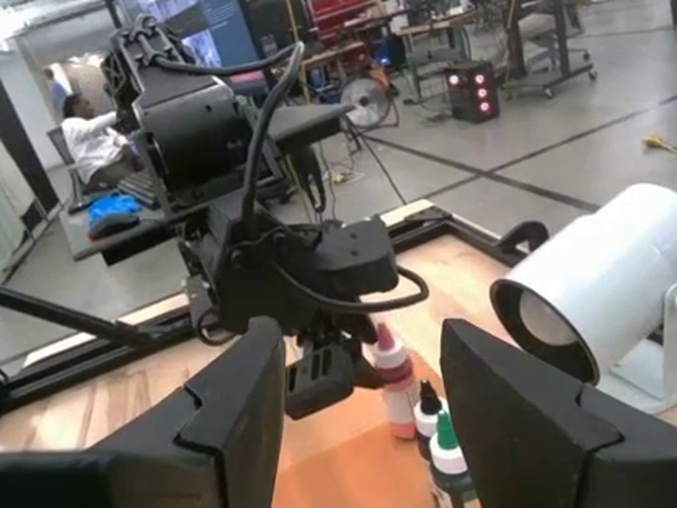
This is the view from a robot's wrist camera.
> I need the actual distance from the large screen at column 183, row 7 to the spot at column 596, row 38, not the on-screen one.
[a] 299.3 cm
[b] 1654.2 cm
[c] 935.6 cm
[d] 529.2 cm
d
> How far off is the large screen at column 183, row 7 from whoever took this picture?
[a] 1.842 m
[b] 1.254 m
b
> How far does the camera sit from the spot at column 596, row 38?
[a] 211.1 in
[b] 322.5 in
a
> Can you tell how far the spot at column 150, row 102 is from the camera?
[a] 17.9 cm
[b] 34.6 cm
b
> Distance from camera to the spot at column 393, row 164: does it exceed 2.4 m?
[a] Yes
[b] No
a
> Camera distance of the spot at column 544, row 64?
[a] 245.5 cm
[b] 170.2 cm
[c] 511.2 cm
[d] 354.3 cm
c
